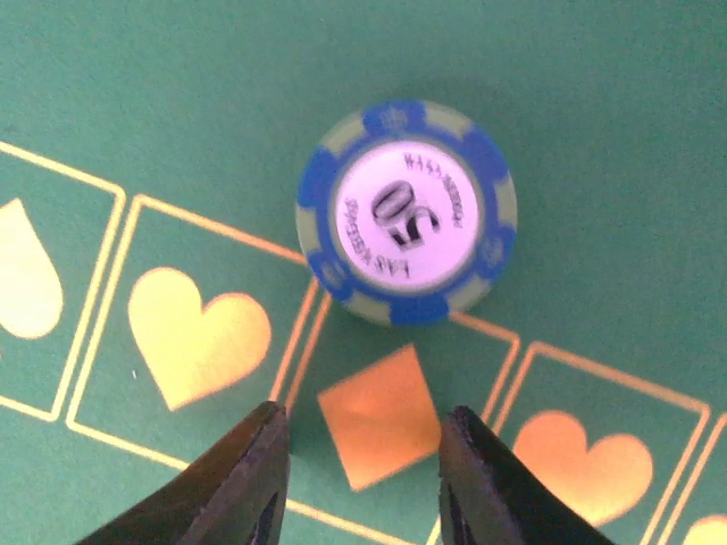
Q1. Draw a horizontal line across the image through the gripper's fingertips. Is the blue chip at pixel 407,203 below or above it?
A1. above

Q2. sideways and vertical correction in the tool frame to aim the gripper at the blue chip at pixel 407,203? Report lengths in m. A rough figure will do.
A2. right: 0.01 m / up: 0.05 m

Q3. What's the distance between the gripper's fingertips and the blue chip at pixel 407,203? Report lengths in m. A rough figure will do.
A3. 0.05 m

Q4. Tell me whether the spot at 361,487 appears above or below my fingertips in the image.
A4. below

